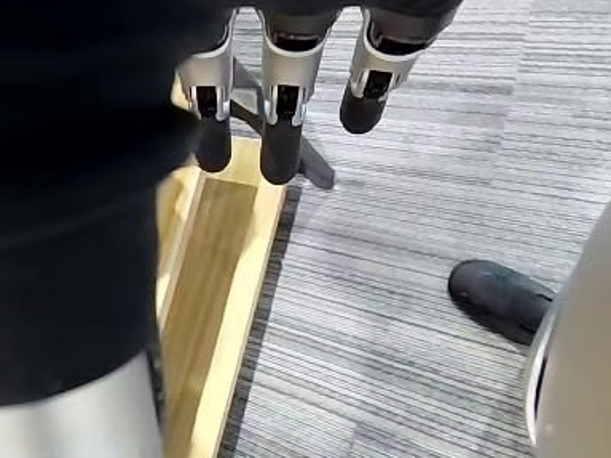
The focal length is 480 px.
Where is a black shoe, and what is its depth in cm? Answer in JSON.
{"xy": [493, 294], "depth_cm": 50.5}
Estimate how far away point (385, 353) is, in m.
0.557
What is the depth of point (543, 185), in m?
0.524
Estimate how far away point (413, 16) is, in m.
0.097
